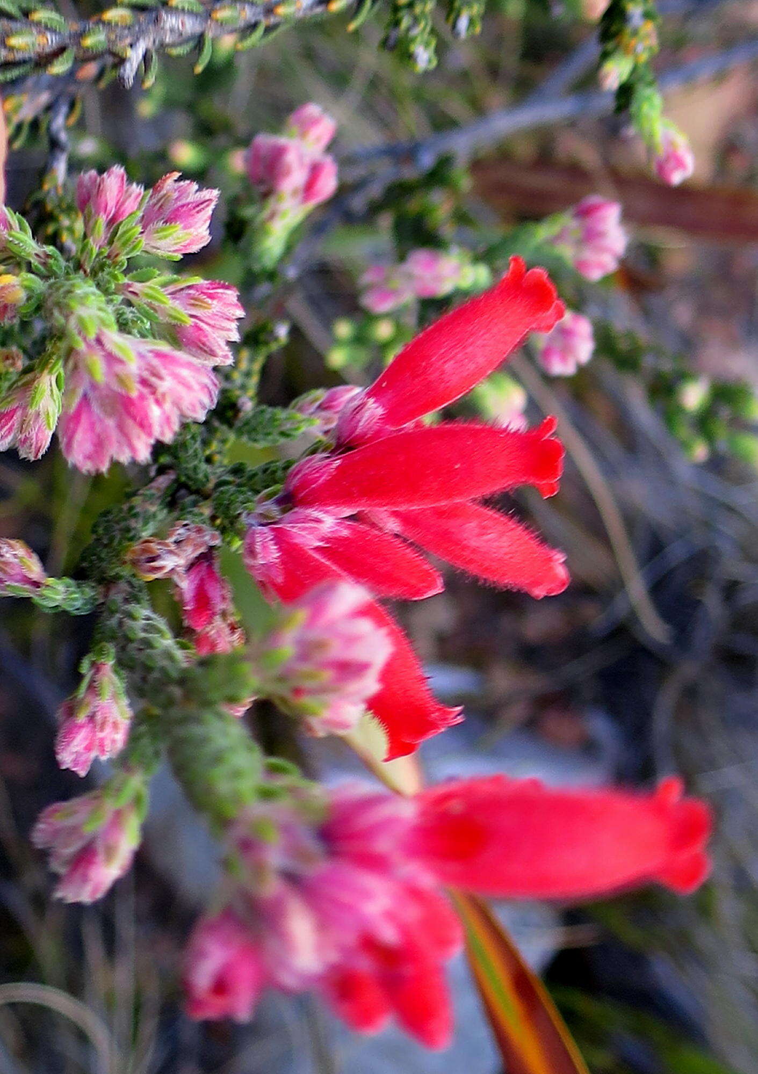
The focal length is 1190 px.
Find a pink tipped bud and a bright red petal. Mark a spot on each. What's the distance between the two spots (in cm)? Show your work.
Pink tipped bud: at (324, 658), depth ≈ 8.5 cm
Bright red petal: at (561, 839), depth ≈ 7.6 cm
Difference in the image plane ≈ 1.9 cm
Depth difference = 8.5 - 7.6 = 0.9 cm
Straight-line distance = √(difference in the image plane² + depth difference²) = √(1.9² + 0.9²) = 2.1 cm
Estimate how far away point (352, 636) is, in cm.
8.5
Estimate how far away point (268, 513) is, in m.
0.11
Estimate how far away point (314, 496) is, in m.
0.11
